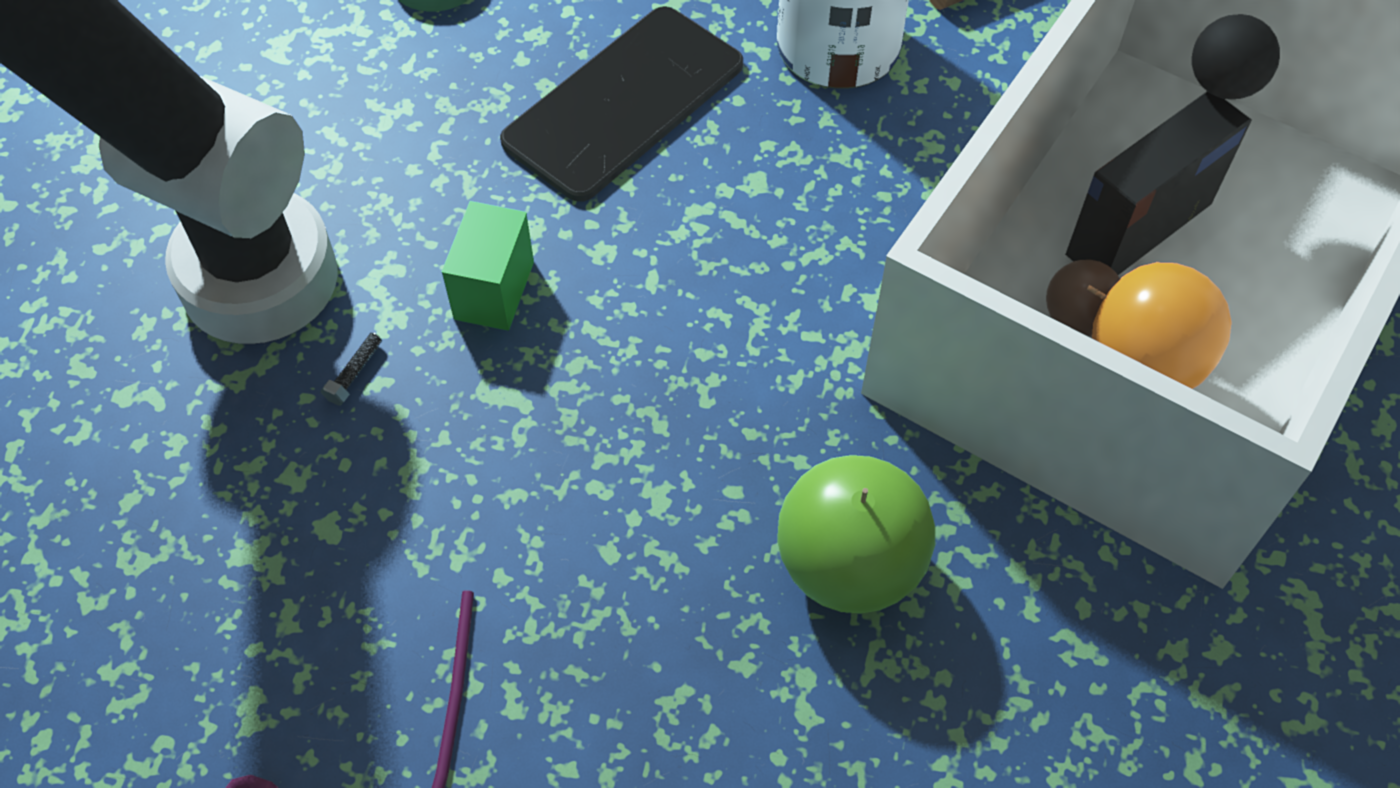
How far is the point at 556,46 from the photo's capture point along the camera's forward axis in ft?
2.940

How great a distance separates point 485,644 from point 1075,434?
11.48 inches

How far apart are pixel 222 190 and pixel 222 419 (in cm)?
13.7

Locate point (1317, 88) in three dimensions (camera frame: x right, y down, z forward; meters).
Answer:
(0.344, -0.170, 0.832)

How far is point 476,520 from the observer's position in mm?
734

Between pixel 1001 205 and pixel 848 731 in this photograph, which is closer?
pixel 848 731

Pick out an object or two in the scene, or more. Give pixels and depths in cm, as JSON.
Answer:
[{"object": "bolt", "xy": [351, 370], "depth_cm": 76.7}, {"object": "box", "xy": [1158, 183], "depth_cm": 74.8}]

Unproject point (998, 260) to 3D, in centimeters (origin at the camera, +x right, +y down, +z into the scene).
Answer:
(16.2, -7.3, 81.2)

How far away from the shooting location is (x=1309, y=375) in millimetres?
771

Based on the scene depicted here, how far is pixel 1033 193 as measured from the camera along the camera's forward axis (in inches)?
32.91

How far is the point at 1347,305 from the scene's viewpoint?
0.780 metres

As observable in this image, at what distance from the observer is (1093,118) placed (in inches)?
34.03

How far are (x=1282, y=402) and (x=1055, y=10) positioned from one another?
0.292 metres

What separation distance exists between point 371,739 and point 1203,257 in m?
0.501

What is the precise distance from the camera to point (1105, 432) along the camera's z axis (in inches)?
26.58

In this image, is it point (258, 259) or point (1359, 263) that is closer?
point (258, 259)

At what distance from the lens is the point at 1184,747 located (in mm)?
676

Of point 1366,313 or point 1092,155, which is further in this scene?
point 1092,155
